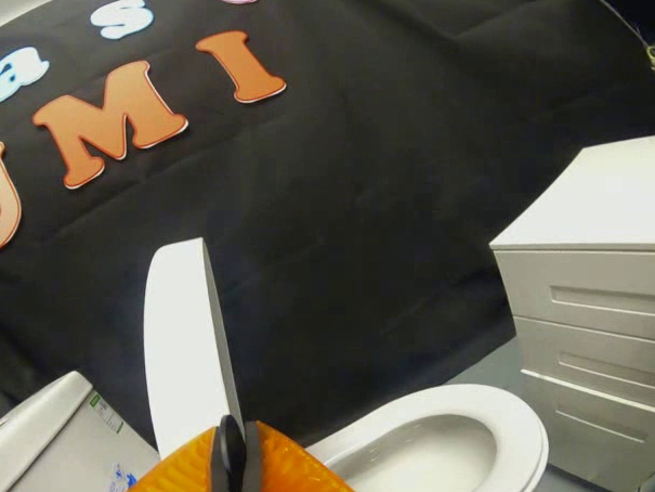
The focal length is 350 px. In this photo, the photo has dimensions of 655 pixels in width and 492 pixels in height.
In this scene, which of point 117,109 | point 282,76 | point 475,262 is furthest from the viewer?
point 475,262

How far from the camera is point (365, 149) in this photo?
3.226 ft

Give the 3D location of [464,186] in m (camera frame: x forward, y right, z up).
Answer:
(1.085, 0.454, 0.224)

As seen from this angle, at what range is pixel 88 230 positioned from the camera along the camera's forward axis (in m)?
0.732

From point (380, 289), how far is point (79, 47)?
1231 millimetres

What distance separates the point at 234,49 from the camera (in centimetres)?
88.1

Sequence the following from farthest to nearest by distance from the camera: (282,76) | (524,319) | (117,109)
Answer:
(282,76), (117,109), (524,319)

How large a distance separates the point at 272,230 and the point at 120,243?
381 mm

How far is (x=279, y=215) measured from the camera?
0.888 m

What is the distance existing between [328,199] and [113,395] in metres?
0.847

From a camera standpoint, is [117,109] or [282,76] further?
[282,76]

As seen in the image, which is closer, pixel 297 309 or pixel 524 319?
pixel 524 319

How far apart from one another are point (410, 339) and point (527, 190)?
77.8 cm

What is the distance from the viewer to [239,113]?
873 millimetres

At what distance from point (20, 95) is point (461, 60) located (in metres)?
1.475

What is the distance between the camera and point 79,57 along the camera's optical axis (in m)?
0.722

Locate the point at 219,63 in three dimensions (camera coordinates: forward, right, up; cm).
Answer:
(86.3, -26.5, 61.2)

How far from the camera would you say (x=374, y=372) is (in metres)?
0.972

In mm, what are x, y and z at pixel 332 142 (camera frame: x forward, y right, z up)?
(953, 27, 328)

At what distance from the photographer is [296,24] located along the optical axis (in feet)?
3.132

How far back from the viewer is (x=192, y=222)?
2.674 feet

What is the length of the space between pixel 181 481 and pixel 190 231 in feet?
2.608

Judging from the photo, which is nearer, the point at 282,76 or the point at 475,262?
the point at 282,76
